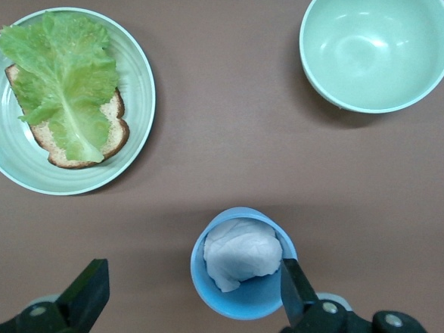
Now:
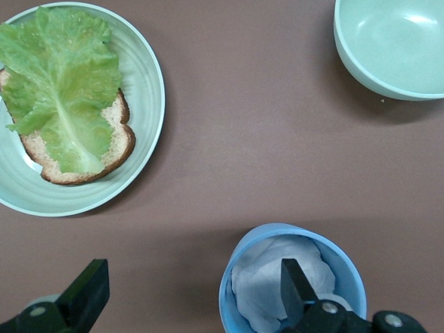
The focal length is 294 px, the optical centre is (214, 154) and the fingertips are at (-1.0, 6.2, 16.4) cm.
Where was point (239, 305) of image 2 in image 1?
[208, 269]
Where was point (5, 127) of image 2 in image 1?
[17, 117]
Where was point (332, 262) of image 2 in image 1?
[281, 240]
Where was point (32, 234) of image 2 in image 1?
[40, 208]
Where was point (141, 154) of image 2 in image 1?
[134, 145]
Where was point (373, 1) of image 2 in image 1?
[334, 24]
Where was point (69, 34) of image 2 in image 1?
[72, 37]
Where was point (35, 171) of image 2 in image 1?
[43, 156]
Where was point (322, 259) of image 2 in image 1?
[276, 237]
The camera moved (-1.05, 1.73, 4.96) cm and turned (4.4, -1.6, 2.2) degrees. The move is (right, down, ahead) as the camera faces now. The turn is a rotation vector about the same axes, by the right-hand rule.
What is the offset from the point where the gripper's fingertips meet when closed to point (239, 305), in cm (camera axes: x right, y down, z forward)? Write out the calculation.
Same point in image 1: (208, 269)
Lens distortion: small
Corrected for the turn = (208, 269) rotated by (-4.4, 1.6, -2.2) degrees = (221, 296)
Shift in x = 221 - 239 = -18 px
Pixels from centre = 221 - 214 = 7 px
Depth = (focal length * move right - pixels from centre * move ahead) / shift = (294 * (-1.05) - 7 * 4.96) / (-18) = (-308.7 - 34.72) / (-18) = -343.42 / (-18) = 19.1 cm
Right of the camera = (x - centre x) * depth / focal length = (239 - 214) * 19.1 / 294 = 1.6 cm
Down from the camera = (y - centre y) * depth / focal length = (305 - 154) * 19.1 / 294 = 9.8 cm
From the fingertips = (right, down, depth) - fingertips = (1.6, 9.8, 19.1) - (-1.0, 6.2, 16.4) = (2.6, 3.6, 2.7) cm
Between the fingers? no
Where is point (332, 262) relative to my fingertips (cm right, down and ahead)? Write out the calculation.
Same point in image 1: (281, 240)
Lens distortion: small
Corrected for the turn = (281, 240) rotated by (-4.4, 1.6, -2.2) degrees = (295, 263)
Shift in x = 295 - 332 = -37 px
Pixels from centre = 295 - 214 = 81 px
Depth = (focal length * move right - pixels from centre * move ahead) / shift = (294 * (-1.05) - 81 * 4.96) / (-37) = (-308.7 - 401.76) / (-37) = -710.46 / (-37) = 19.2 cm
Right of the camera = (x - centre x) * depth / focal length = (332 - 214) * 19.2 / 294 = 7.7 cm
Down from the camera = (y - centre y) * depth / focal length = (262 - 154) * 19.2 / 294 = 7.1 cm
From the fingertips = (right, down, depth) - fingertips = (7.7, 7.1, 19.2) - (-1.0, 6.2, 16.4) = (8.7, 0.9, 2.8) cm
Between the fingers? no
